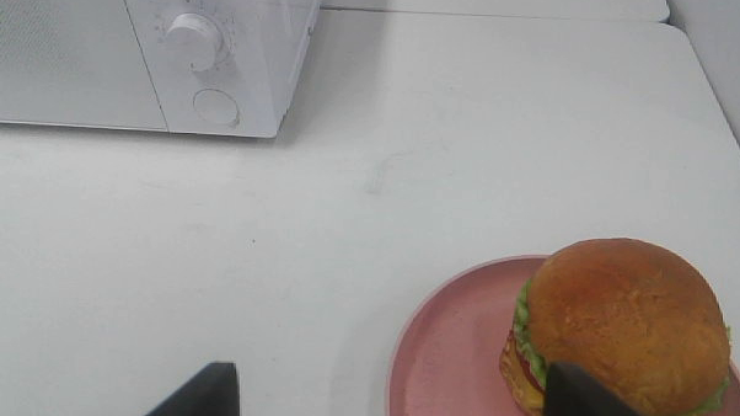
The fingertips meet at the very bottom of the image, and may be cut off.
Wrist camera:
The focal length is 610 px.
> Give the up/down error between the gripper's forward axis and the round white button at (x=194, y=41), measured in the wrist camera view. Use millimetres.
50 mm up.
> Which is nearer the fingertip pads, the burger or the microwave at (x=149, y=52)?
The burger.
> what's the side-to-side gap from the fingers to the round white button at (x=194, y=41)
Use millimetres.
132 mm to the left.
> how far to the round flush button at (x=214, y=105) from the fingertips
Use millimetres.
426 mm.
